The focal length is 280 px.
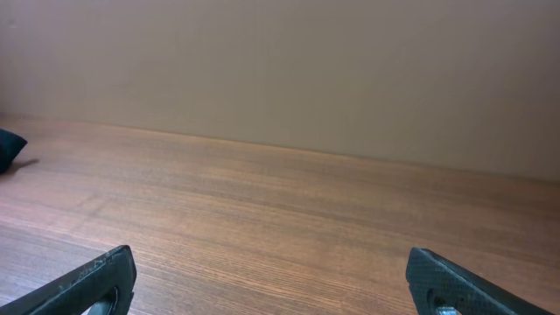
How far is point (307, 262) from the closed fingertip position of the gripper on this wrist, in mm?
266

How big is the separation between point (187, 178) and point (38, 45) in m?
0.571

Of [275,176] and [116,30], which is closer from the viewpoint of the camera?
[275,176]

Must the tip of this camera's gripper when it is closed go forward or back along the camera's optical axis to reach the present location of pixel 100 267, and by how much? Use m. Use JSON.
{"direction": "back", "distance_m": 0.019}

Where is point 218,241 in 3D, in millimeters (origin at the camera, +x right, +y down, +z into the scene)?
(-77, 111, 368)

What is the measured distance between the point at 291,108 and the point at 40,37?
647 millimetres

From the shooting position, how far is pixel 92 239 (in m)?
0.366

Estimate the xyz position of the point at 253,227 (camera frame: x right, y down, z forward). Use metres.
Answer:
(-0.034, 0.098, 0.397)

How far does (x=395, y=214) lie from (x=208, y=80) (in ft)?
1.515

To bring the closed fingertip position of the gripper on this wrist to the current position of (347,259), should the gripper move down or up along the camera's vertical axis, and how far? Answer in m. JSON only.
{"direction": "down", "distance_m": 0.091}

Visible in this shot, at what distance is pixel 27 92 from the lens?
0.781 meters

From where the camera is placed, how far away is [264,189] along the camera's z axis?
1.591 ft

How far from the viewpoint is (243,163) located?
1.874ft

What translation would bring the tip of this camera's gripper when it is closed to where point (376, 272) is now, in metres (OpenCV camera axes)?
(0.116, 0.101, 0.235)

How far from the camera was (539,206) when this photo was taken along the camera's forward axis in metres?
0.456

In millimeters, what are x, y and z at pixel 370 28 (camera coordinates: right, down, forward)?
(165, -227, 500)

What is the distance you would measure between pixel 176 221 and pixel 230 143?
0.284 m

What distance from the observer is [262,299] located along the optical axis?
29.4 centimetres

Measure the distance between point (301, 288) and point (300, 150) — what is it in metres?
0.359

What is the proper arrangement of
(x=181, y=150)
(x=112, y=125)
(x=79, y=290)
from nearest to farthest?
1. (x=79, y=290)
2. (x=181, y=150)
3. (x=112, y=125)

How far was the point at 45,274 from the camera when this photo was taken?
12.39 inches

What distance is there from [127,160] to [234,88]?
0.870 feet

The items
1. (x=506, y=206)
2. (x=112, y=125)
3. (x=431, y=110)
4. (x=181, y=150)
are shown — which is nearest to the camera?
(x=506, y=206)

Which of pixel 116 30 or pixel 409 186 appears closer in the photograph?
pixel 409 186

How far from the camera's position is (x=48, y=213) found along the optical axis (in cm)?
41.2

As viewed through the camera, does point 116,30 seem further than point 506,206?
Yes

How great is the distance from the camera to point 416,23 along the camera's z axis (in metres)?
0.478
